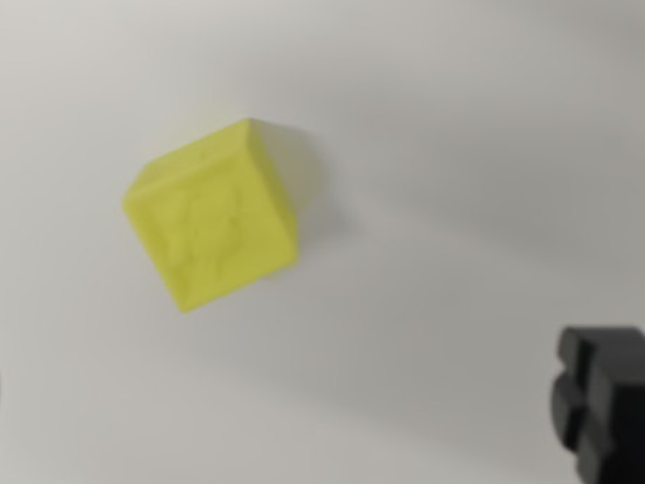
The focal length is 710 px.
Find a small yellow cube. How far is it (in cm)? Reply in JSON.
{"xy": [208, 210], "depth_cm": 27.8}
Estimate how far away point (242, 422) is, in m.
0.355
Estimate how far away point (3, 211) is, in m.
0.326
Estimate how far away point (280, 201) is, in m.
0.298
